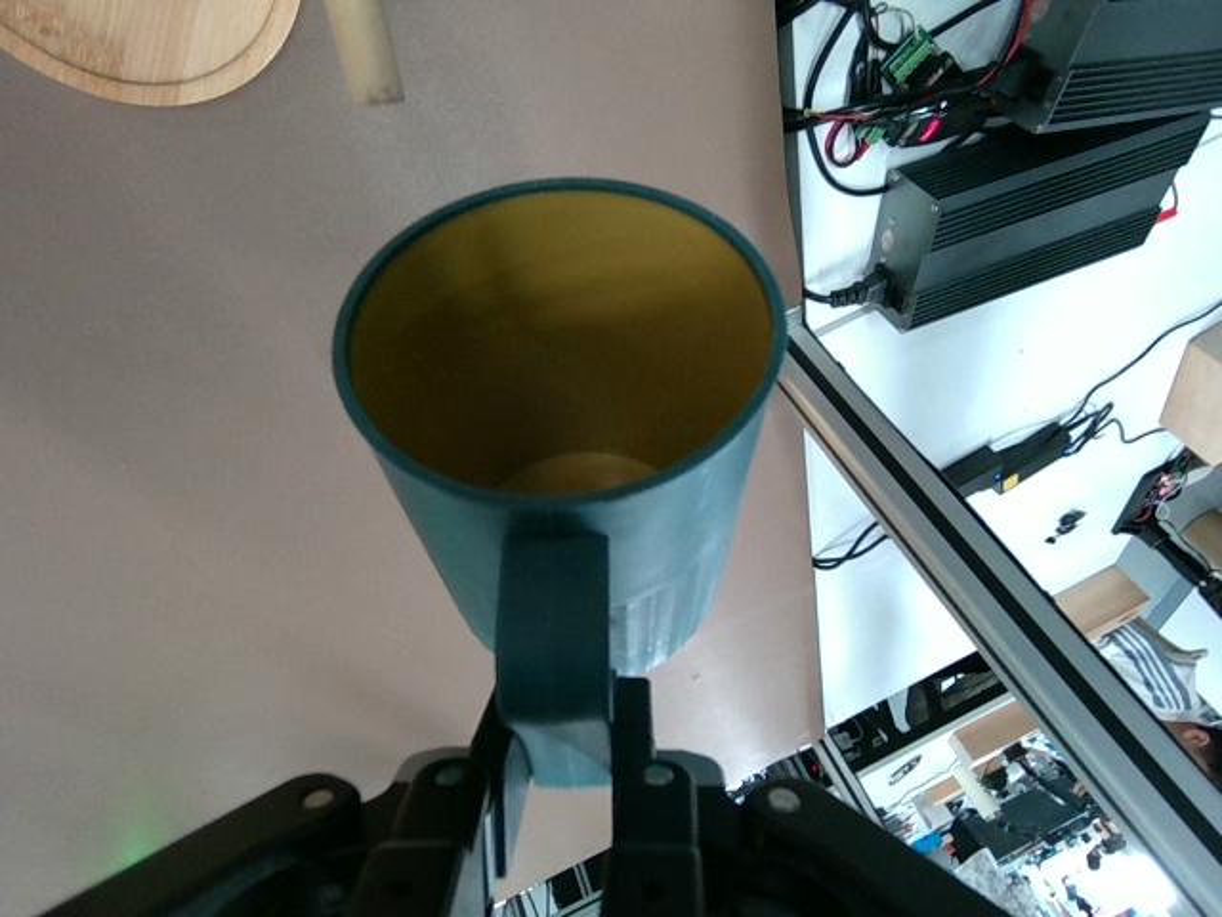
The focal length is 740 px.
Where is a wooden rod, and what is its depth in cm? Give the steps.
Position in the image: (363, 46)
Opposite edges: (338, 56), (390, 45)
Size in the image = sqrt((390 - 338)^2 + (56 - 45)^2) = 53 px
Real size ≈ 2.5 cm
Depth = focal length * real size / size in the image = 740 * 2.5 / 53 = 34.9 cm
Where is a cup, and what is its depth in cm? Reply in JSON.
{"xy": [564, 381], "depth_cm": 17.8}
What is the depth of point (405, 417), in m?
0.148
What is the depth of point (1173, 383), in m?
1.014
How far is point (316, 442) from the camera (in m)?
0.507
